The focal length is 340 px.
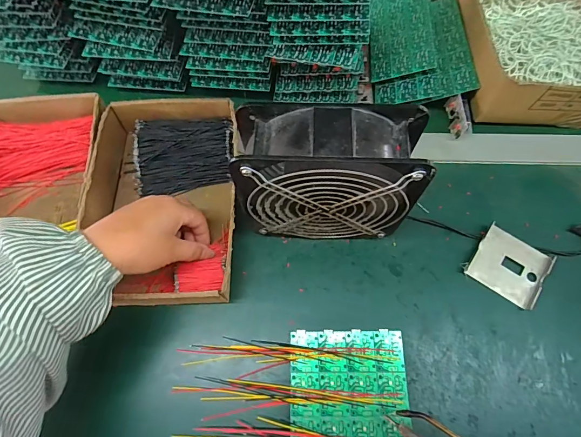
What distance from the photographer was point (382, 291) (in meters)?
0.351

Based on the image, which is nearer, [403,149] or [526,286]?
[403,149]

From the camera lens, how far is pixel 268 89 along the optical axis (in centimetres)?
44.8

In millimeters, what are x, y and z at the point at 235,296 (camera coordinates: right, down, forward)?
(-57, 81, 353)

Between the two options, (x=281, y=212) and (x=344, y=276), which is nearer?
(x=281, y=212)

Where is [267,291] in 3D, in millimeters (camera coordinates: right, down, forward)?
(-24, 75, 355)

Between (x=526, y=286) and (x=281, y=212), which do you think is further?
(x=526, y=286)

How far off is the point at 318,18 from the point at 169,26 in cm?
19.8

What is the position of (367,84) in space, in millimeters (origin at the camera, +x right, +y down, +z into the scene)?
(106, -183, 467)

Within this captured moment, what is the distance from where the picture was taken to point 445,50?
0.460 m

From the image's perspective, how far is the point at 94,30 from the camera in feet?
1.353

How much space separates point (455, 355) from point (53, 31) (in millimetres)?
576

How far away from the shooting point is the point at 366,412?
297mm

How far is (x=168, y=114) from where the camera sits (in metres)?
0.415

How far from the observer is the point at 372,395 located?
0.302m

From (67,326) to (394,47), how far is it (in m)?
0.481

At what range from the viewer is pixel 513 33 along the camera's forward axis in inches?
18.91

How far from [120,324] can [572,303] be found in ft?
1.465

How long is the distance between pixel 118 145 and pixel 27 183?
12.0 centimetres

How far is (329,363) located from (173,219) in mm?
192

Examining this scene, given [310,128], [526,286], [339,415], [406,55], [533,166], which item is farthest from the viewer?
[406,55]

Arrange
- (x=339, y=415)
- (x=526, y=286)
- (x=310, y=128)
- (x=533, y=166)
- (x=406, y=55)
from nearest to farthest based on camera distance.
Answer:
(x=310, y=128)
(x=339, y=415)
(x=526, y=286)
(x=533, y=166)
(x=406, y=55)

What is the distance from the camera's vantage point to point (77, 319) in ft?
0.821
